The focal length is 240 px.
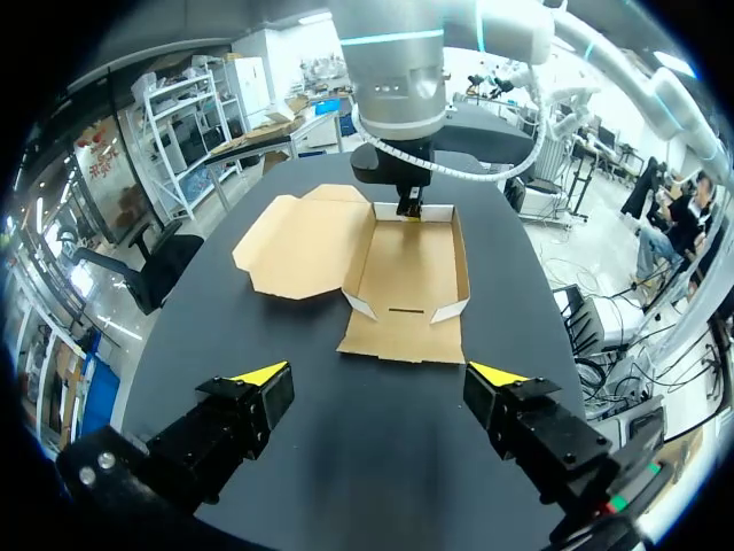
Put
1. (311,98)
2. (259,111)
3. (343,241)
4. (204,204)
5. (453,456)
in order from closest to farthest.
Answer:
(453,456) → (343,241) → (204,204) → (259,111) → (311,98)

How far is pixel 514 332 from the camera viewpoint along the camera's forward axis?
0.894 ft

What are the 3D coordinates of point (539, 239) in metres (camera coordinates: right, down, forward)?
(1.188, -0.329, 1.463)

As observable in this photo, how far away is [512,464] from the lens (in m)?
0.17

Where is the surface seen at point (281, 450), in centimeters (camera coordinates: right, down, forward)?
(-10.4, 18.1, 20.1)

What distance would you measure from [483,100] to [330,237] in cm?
374.4

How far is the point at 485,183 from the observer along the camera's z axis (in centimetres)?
53.0

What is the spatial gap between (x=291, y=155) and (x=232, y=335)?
4.153ft

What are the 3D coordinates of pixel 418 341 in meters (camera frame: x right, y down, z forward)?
(0.048, 0.068, 0.279)

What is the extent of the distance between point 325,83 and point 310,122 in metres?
3.11

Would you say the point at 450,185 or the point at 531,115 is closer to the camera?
the point at 450,185

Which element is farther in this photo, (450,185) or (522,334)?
(450,185)

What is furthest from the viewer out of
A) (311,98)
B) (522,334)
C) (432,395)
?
(311,98)

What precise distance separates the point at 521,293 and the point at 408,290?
0.17 meters

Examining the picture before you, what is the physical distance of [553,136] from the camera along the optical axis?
1.19m

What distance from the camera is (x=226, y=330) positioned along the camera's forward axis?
1.013 feet

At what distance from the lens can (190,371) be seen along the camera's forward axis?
262 mm

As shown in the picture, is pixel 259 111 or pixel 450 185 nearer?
pixel 450 185

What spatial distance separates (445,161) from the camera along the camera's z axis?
627 mm

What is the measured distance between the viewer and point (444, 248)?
37.5cm

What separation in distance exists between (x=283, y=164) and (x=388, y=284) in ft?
2.21

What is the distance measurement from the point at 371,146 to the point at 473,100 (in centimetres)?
358.0

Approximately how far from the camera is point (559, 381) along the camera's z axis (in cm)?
21.8
